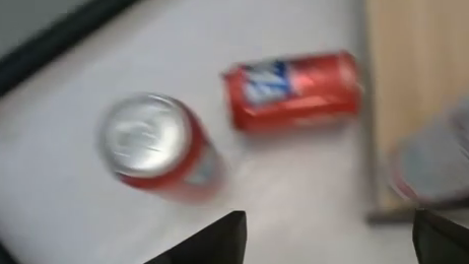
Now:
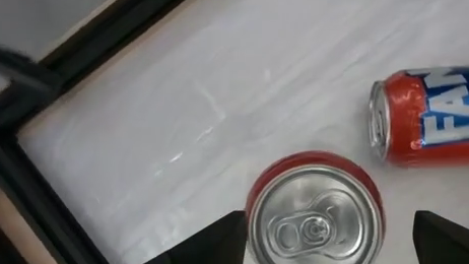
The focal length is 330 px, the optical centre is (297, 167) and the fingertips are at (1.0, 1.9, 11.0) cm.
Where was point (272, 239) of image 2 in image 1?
[116, 144]
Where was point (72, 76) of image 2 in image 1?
out of view
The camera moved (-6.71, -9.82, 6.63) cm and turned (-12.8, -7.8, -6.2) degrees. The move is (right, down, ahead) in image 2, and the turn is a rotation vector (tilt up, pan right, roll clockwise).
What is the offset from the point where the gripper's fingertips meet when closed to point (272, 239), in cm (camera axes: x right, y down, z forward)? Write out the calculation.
Match in image 1: (116, 144)
Lens distortion: small
Without the rotation = (116, 144) rotated by (12.8, 7.8, 6.2) degrees = (171, 54)
Parallax in y = 54 − 239 = -185 px
Pixels from centre = 54 − 167 = -113 px
Depth = (focal length × move down − pixels from centre × move ahead) ÷ parallax = (330 × (-9.82) − (-113) × 6.63) ÷ (-185) = (-3240.6 − (-749.19)) ÷ (-185) = -2491.41 ÷ (-185) = 13.5 cm
Right of the camera = (x − centre x) × depth ÷ focal length = (272 − 297) × 13.5 ÷ 330 = -1.0 cm
Down from the camera = (y − centre y) × depth ÷ focal length = (239 − 167) × 13.5 ÷ 330 = 2.9 cm
From the fingertips = (right, down, depth) − fingertips = (-1.0, 2.9, 13.5) − (1.0, 1.9, 11.0) = (-2.0, 1.0, 2.5) cm
Would closing now pinch that exact spot? no
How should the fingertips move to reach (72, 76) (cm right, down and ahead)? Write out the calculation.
Match in image 1: out of view, so can't triangulate
Depth by eye ≈ 24.7 cm
Right of the camera ≈ -17.1 cm
Down from the camera ≈ -6.9 cm
From the fingertips = (right, down, depth) − fingertips = (-17.1, -6.9, 24.7) − (1.0, 1.9, 11.0) = (-18.1, -8.8, 13.7) cm
Would closing now pinch that exact spot? no
